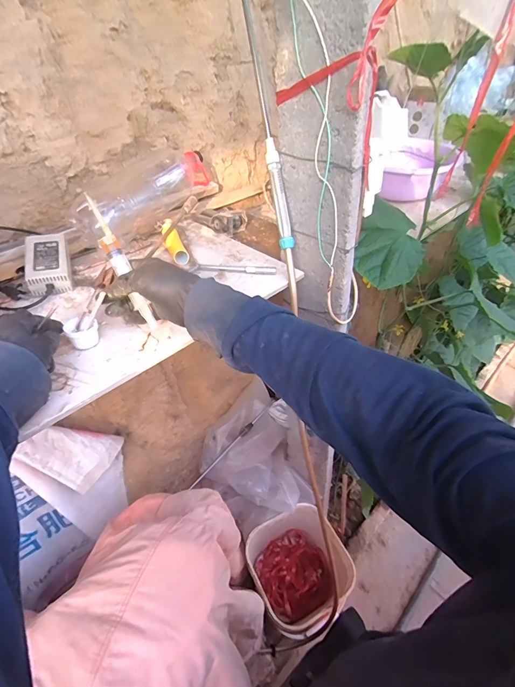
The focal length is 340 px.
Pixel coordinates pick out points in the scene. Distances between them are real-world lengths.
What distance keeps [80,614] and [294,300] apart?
55.4 centimetres

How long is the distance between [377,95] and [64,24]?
2.989 feet

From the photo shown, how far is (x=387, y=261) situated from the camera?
674 millimetres

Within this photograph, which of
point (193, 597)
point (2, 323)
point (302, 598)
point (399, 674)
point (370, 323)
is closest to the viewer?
point (399, 674)

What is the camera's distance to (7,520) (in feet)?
0.89

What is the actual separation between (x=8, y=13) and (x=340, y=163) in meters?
0.59

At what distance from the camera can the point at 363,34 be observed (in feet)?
1.29

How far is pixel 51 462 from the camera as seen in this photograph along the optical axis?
2.149 ft

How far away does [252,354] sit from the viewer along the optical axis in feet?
1.25

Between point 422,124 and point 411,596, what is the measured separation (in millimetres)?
1804

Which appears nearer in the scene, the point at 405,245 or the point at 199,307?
the point at 199,307

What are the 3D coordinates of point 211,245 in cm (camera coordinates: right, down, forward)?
(-8.8, -19.0, 66.9)

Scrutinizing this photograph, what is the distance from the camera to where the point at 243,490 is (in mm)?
965

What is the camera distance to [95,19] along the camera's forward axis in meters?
0.65

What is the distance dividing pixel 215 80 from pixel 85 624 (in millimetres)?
1066

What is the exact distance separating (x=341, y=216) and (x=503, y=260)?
725mm

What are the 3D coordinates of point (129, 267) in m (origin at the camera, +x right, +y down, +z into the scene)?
(-0.164, -0.097, 0.440)

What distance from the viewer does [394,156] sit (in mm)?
1118

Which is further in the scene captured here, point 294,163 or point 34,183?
point 34,183

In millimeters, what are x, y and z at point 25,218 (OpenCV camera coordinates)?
(-423, -227, 627)

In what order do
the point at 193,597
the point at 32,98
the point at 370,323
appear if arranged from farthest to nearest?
the point at 370,323, the point at 32,98, the point at 193,597

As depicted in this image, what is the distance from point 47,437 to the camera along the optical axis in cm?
65.3

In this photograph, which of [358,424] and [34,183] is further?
[34,183]
